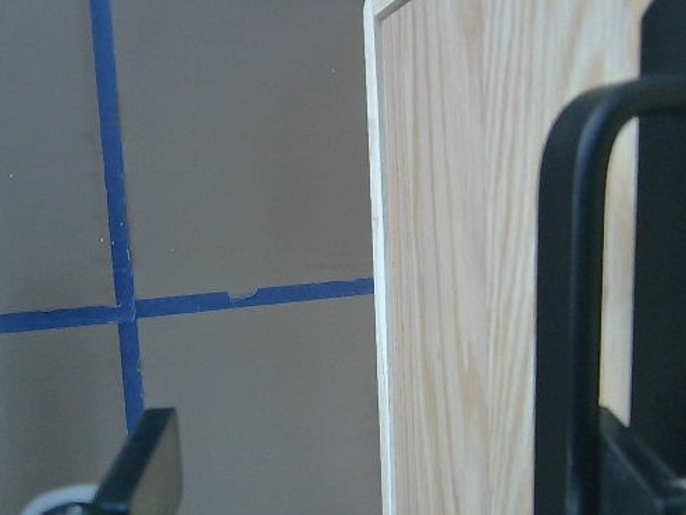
Prompt: So how far away from us is the spot at pixel (x=34, y=466) in this picture, in metres? Tell me briefly.
Response: The spot at pixel (x=34, y=466) sits about 0.33 metres away.

Prompt: So how far away from us is the handle at (x=571, y=357) in this picture, in metres? Tell me briefly.
Response: The handle at (x=571, y=357) sits about 0.13 metres away.

Prompt: So how far away from us is the spot at pixel (x=586, y=100) in this picture, in metres? Tell me briefly.
Response: The spot at pixel (x=586, y=100) sits about 0.13 metres away.

Prompt: So how far away from us is the spot at pixel (x=291, y=120) in this picture, in metres? Tell me briefly.
Response: The spot at pixel (x=291, y=120) sits about 0.35 metres away.

Prompt: So how far away from us is the spot at pixel (x=34, y=354) in this picture, in metres? Tell me briefly.
Response: The spot at pixel (x=34, y=354) sits about 0.32 metres away.

Prompt: So how far away from us is the spot at pixel (x=194, y=471) in this picture, in metres? Tell me briefly.
Response: The spot at pixel (x=194, y=471) sits about 0.35 metres away.

Prompt: how far away is the spot at pixel (x=490, y=206) from the camera in this shot
In metres, please. Tell me briefly.
Response: I'd say 0.25 metres.

Prompt: The spot at pixel (x=78, y=142) — depth, in metres? Tell me briefly.
Response: Roughly 0.32 metres from the viewpoint.

